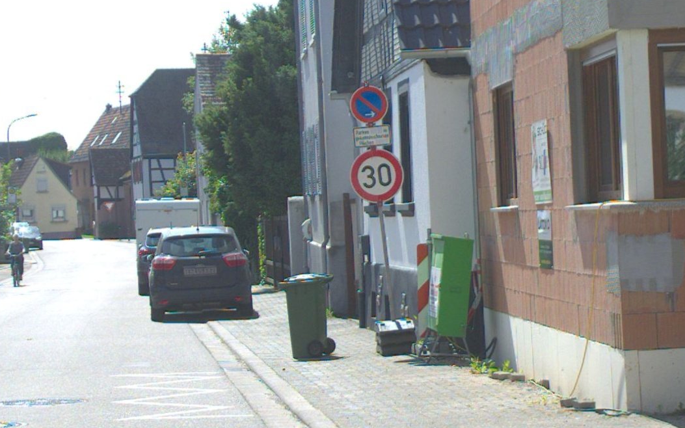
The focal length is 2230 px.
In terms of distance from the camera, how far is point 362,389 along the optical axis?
20.5m

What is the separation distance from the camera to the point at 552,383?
20.2 m

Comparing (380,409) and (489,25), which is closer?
(380,409)

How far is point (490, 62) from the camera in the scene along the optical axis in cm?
2371

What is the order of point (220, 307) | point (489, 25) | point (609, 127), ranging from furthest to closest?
point (220, 307), point (489, 25), point (609, 127)

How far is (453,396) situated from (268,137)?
1311 inches

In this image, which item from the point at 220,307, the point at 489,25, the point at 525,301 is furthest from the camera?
the point at 220,307

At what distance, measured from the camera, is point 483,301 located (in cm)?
2273

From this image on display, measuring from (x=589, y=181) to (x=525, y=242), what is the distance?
3.68 metres

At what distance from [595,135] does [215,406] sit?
421 centimetres

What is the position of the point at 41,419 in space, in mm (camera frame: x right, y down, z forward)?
(-2460, 1673, 18180)

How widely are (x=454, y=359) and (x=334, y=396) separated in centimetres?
307

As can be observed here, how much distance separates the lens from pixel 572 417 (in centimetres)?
1614

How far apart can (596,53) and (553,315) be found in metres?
3.26

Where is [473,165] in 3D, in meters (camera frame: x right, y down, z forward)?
(1.44, -0.52, 24.38)

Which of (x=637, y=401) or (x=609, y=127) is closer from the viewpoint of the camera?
(x=637, y=401)

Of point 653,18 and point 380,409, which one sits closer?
point 653,18

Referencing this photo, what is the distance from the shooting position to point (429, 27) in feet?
79.6

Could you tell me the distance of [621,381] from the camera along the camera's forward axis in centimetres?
1650

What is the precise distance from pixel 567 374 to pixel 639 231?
3688 millimetres

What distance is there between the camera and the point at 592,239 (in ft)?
57.5

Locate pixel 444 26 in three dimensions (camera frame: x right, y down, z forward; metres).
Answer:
(1.10, -2.01, 24.25)

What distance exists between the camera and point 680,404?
15825 millimetres
